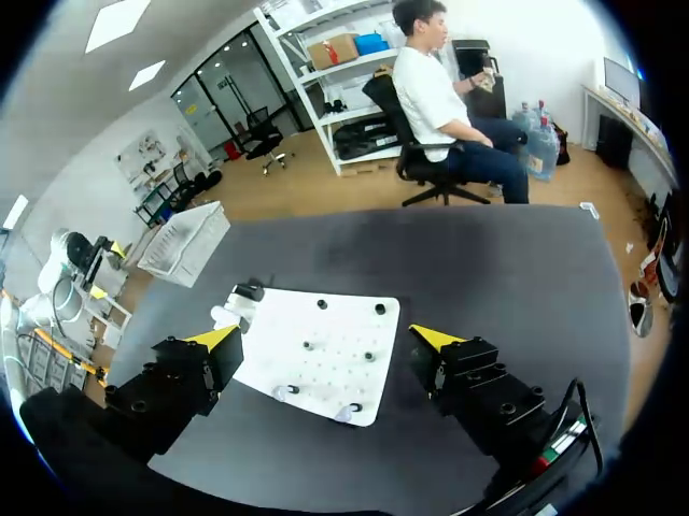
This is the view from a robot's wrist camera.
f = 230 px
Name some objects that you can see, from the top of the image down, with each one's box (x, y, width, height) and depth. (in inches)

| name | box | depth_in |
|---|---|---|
| white metal shelf | [319, 105, 63, 21] | 66.1 |
| black office chair | [247, 108, 39, 68] | 106.1 |
| black bag | [333, 116, 66, 44] | 70.7 |
| white metal shelf | [337, 146, 65, 20] | 70.1 |
| brown cardboard box | [340, 158, 57, 19] | 74.6 |
| black office chair | [170, 162, 33, 51] | 116.4 |
| white plastic basket | [138, 202, 92, 86] | 25.6 |
| white perforated board | [224, 289, 175, 138] | 10.0 |

